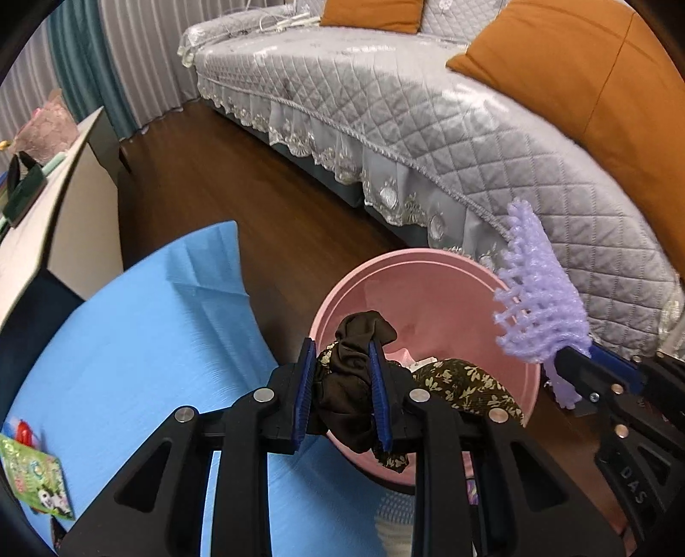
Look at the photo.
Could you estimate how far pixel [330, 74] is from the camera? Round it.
37cm.

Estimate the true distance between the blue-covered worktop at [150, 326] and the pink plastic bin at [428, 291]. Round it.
33cm.

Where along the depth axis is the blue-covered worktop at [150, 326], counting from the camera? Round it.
21cm.

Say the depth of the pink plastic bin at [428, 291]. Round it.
34cm.

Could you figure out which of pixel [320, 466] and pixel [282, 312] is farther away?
Pixel [282, 312].

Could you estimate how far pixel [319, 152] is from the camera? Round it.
55cm.

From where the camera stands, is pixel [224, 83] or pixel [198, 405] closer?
Pixel [198, 405].

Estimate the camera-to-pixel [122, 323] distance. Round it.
21cm.

